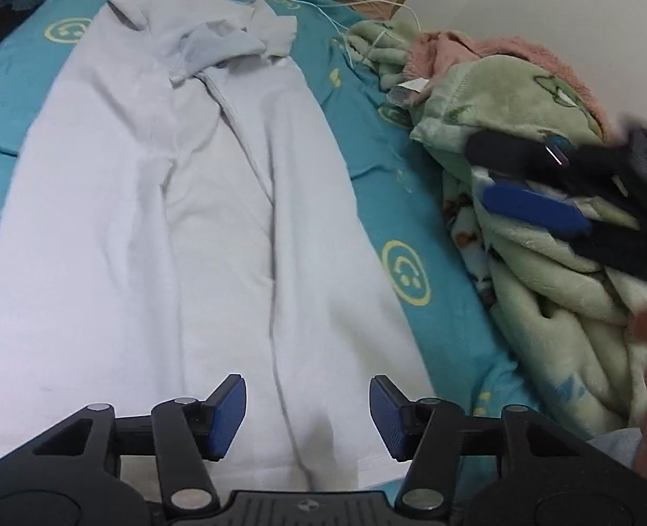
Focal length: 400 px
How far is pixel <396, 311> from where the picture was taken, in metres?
0.340
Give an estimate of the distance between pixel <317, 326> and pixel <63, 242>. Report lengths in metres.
0.180
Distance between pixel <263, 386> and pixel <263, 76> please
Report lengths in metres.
0.366
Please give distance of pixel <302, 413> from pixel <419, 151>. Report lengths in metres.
0.510
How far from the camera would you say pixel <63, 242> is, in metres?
0.205
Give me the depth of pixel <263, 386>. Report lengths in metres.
0.230
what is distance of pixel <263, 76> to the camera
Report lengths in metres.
0.437
